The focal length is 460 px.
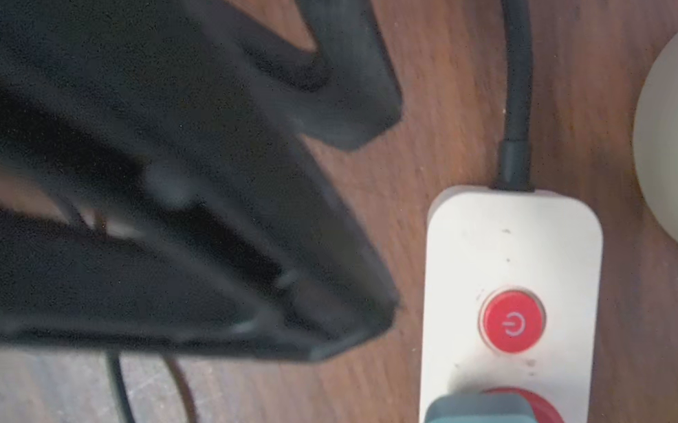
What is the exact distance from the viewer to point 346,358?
5.85 inches

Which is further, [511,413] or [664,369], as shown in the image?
[664,369]

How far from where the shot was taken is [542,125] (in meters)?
0.137

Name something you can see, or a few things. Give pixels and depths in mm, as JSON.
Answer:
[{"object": "red button", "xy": [511, 322], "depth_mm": 112}]

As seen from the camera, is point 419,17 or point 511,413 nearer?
point 511,413

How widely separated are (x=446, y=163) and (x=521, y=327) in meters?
0.052

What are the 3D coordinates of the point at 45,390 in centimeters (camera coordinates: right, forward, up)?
(-8.4, 16.6, -5.1)

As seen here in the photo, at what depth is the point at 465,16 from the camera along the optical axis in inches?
5.34

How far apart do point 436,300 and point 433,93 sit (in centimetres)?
5.9

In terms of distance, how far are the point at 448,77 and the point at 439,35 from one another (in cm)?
1.2

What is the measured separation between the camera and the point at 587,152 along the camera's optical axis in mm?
135

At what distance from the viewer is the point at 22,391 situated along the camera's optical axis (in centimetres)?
16.8

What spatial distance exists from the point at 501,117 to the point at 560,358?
0.225ft

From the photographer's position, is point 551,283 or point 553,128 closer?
point 551,283

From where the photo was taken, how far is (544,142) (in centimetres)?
13.7

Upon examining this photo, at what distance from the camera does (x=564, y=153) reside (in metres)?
0.136

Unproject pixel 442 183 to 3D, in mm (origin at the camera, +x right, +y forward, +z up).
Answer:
(32, 139, 8)

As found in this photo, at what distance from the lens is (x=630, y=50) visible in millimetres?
130
